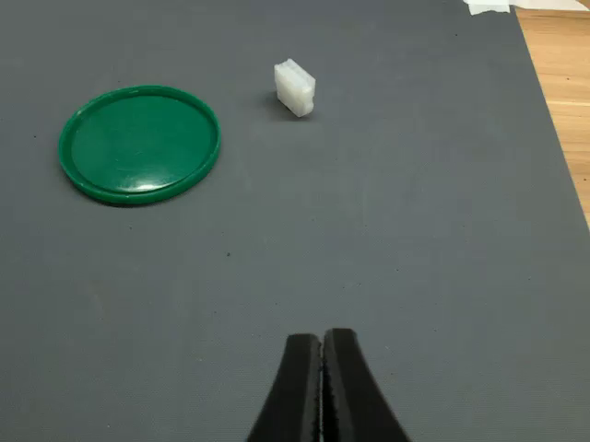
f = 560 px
estimated width of the white terminal at (295,88):
3.3 cm
measured distance the green lid at (139,143) to the grey mat at (415,231):
16.1 cm
depth at the green lid at (139,143):
31.8 cm
the green lid at (139,143) grip opening:
8.7 cm
